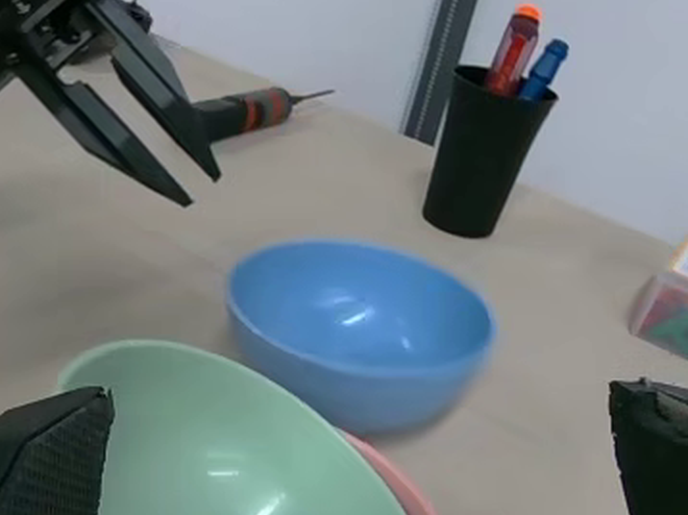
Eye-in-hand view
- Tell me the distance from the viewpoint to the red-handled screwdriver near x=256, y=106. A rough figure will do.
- 28 inches.
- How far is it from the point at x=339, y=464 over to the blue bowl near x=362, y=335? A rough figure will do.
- They're about 6 inches apart.
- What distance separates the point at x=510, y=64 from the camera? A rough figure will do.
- About 23 inches from the camera.
